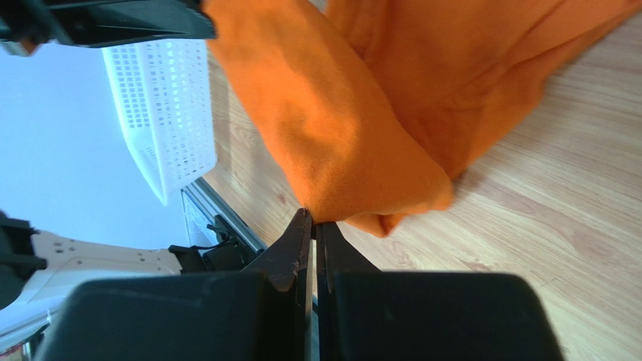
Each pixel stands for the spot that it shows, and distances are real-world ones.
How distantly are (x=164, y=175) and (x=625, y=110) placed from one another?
503mm

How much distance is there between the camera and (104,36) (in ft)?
0.60

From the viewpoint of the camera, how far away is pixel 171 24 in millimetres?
181

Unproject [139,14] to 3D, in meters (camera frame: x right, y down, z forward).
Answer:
(-0.098, -0.091, 0.177)

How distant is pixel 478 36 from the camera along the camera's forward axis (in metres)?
0.19

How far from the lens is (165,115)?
451 mm

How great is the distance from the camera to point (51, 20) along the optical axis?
168 millimetres

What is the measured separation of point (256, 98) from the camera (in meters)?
0.17

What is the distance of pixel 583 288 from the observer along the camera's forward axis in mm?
193

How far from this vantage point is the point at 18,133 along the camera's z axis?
1.824 feet

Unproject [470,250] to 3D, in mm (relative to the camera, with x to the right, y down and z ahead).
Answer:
(117, 54, 244)

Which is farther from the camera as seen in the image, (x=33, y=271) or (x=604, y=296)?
(x=33, y=271)

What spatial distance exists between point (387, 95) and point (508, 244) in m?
0.14

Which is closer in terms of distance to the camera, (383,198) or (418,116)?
(383,198)

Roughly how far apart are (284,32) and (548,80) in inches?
5.76

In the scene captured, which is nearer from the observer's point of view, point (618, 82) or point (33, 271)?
point (618, 82)

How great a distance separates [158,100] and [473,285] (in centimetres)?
47.5

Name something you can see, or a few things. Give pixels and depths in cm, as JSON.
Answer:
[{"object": "cloth", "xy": [361, 113], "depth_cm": 14.2}]
